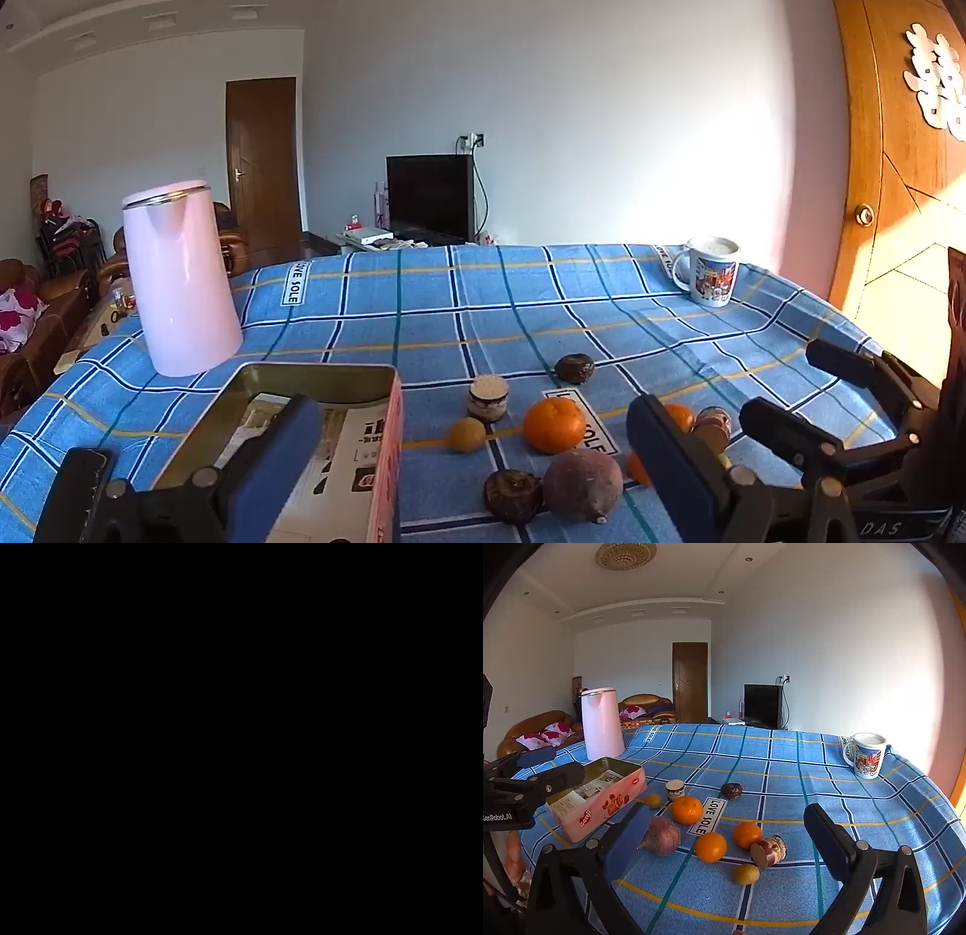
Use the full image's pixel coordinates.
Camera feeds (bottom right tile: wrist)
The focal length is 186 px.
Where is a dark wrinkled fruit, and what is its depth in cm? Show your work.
Location: (731, 790)
Edge pixels: (720, 791), (742, 791)
Apparent size = 742 − 720 = 22 px
Actual size ≈ 3.8 cm
Distance = focal length × actual size ÷ apparent size = 186 × 3.8 ÷ 22 = 32.1 cm
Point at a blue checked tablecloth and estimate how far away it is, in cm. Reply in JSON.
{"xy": [783, 760], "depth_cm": 47.3}
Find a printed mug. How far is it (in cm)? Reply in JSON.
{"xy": [868, 758], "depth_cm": 34.8}
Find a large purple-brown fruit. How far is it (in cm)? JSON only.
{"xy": [662, 836], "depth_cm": 18.3}
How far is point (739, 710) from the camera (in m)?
3.014
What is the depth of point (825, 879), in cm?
14.9
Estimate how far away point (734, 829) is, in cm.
23.2
